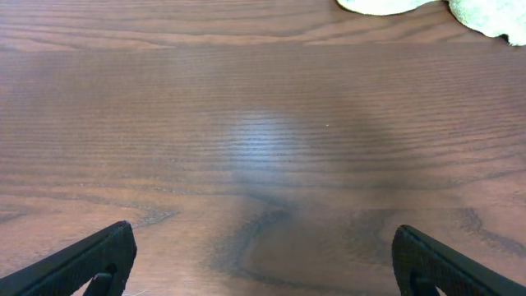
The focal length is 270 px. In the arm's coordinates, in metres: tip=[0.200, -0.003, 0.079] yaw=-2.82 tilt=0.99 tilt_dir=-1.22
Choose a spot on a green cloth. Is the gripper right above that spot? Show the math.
Green cloth: at (494, 16)
Where the gripper would land: (266, 275)
Offset right in the image ≈ 0.238 m
Offset up in the image ≈ 0.240 m
Image right, in the arm's axes = (cos(yaw), sin(yaw)) = (cos(-2.82), sin(-2.82)) = (-0.949, -0.316)
Image up, in the arm's axes = (-sin(yaw), cos(yaw)) = (0.316, -0.949)
Move = offset right × image right + offset up × image up = 0.238 × (-0.949, -0.316) + 0.240 × (0.316, -0.949) = (-0.150, -0.303) m
Goal = tip + move = (0.200, -0.003) + (-0.150, -0.303) = (0.050, -0.306) m
Distance to move = √((-0.150)² + (-0.303)²) = 0.338 m
Lined up (within 0.02 m)? 0.338 ≥ 0.02, so no
